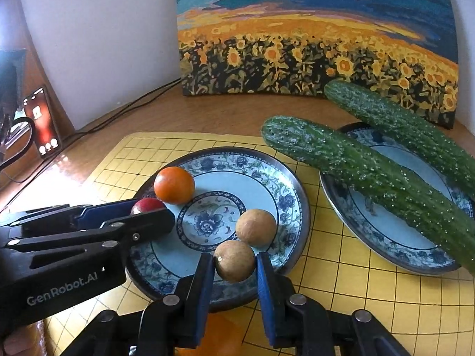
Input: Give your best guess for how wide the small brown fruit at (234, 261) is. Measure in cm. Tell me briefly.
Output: The small brown fruit at (234, 261) measures 2.1 centimetres across.
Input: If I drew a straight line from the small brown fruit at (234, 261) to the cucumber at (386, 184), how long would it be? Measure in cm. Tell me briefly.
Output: Between the small brown fruit at (234, 261) and the cucumber at (386, 184), the distance is 10.3 centimetres.
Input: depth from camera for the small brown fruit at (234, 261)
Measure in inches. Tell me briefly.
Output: Measured from the camera, the small brown fruit at (234, 261) is 4.3 inches away.
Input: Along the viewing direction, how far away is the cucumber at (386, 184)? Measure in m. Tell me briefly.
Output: The cucumber at (386, 184) appears at a camera distance of 0.111 metres.
